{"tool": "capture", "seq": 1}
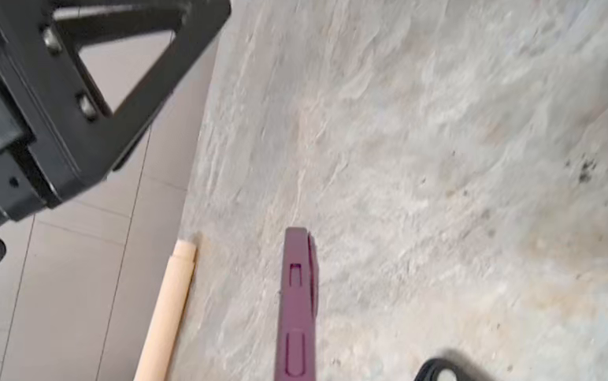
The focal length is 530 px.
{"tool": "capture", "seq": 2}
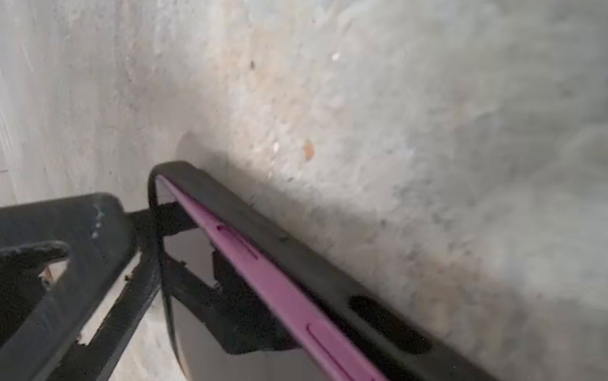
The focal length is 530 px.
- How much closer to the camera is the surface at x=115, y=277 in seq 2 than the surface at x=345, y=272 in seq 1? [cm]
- 31.1 cm
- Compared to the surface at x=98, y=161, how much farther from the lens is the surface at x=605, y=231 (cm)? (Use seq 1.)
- ~11.4 cm
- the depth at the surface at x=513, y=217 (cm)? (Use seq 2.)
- ~7.7 cm
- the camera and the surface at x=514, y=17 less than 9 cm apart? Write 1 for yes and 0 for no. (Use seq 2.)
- 1
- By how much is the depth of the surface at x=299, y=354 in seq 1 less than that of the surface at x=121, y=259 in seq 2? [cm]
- 2.7 cm
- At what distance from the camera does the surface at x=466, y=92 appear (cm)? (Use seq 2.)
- ~8.1 cm
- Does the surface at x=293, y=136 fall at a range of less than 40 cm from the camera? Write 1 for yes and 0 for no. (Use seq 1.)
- 0
